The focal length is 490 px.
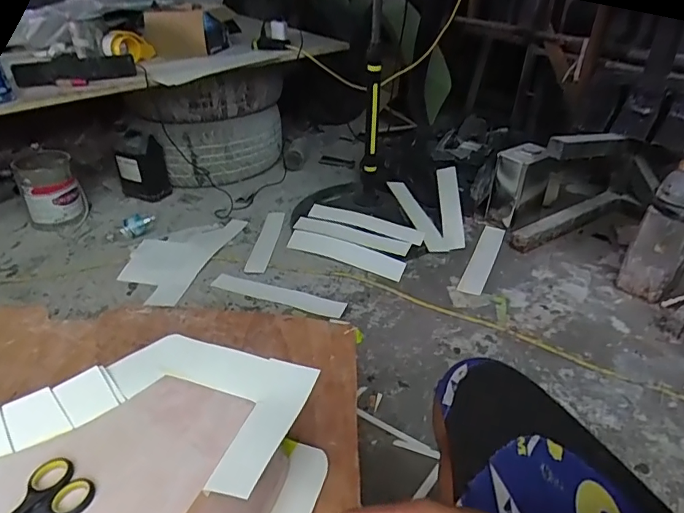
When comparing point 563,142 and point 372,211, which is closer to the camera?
point 563,142

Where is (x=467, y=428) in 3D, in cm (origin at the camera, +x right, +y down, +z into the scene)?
(12.9, 17.6, 50.2)

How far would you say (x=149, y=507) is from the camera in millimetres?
417

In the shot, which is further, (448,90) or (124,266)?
(448,90)

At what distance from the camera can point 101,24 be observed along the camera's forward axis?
145.3cm

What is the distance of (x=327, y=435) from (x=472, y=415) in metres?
0.216

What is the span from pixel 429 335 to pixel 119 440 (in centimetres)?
79.2

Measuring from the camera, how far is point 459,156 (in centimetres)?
170.4

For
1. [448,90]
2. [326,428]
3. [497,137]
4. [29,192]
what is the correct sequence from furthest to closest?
1. [448,90]
2. [497,137]
3. [29,192]
4. [326,428]

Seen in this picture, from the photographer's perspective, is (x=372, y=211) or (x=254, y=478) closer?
(x=254, y=478)

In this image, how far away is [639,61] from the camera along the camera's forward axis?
5.208 feet

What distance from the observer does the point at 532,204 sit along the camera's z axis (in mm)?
1666

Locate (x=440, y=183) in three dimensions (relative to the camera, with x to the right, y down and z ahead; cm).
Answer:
(32.7, -24.2, 163.3)

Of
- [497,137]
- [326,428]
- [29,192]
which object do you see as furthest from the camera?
[497,137]

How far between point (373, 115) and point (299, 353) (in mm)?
945

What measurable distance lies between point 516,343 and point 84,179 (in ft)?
5.643

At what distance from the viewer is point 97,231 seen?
1.536 m

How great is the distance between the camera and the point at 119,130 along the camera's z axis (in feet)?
5.307

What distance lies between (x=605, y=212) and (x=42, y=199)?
5.838 feet

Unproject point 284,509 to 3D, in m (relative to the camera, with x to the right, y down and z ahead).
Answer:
(-0.064, 0.284, 0.547)

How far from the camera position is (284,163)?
75.06 inches

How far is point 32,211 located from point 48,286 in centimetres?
37.9

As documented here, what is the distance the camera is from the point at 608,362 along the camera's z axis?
1.081 metres
